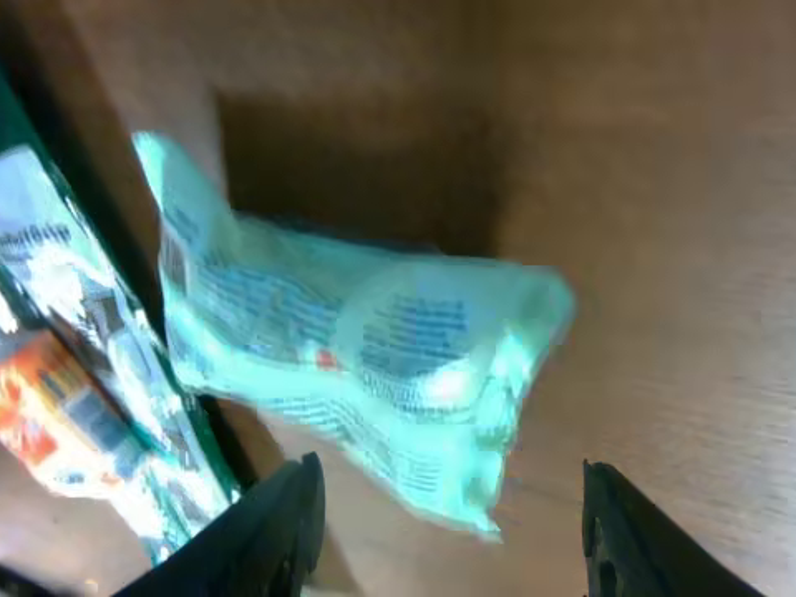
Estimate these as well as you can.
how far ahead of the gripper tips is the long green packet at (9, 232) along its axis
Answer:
Along the gripper's pointing direction, the long green packet at (9, 232) lies ahead of the fingertips by 0.113 metres.
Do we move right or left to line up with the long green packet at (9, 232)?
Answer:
Relative to the end effector, the long green packet at (9, 232) falls on the left.
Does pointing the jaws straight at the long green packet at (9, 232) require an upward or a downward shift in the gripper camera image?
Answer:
In image space, the end effector points at the long green packet at (9, 232) after moving up.
